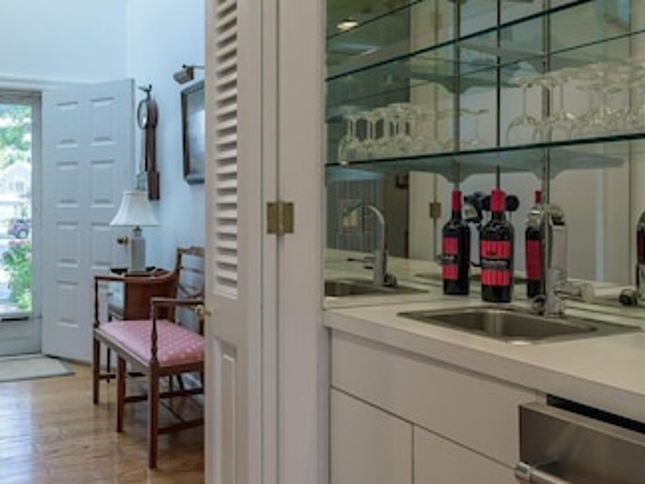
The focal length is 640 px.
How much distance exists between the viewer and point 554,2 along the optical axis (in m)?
1.96

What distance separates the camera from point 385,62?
2.13 metres

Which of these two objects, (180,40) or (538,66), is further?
(180,40)

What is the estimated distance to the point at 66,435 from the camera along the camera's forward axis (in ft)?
10.4

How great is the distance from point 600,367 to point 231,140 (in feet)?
3.14

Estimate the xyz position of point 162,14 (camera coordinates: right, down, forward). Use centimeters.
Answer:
(-113, -160, 431)

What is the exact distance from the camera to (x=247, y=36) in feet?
4.94

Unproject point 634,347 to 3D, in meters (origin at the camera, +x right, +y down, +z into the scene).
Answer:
(0.60, 0.20, 1.38)

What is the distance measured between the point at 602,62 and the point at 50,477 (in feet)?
8.50

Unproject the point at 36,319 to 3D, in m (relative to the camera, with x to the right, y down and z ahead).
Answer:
(-2.25, 0.61, 4.80)

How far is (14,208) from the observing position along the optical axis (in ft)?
15.3

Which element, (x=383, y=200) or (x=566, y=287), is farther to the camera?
(x=383, y=200)

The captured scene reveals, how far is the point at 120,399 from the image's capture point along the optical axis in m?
3.24

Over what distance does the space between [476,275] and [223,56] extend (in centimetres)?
113

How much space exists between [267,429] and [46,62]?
401 cm

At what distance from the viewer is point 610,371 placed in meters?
1.17

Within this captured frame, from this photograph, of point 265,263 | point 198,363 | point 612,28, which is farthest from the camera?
point 198,363

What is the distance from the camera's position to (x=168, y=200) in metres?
4.30

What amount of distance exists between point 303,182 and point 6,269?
3916mm

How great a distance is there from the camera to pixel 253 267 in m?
1.55

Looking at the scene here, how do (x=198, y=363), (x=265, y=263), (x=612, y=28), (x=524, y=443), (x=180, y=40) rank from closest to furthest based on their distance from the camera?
(x=524, y=443)
(x=265, y=263)
(x=612, y=28)
(x=198, y=363)
(x=180, y=40)

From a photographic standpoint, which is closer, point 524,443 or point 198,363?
point 524,443

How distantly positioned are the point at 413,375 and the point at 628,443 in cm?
47
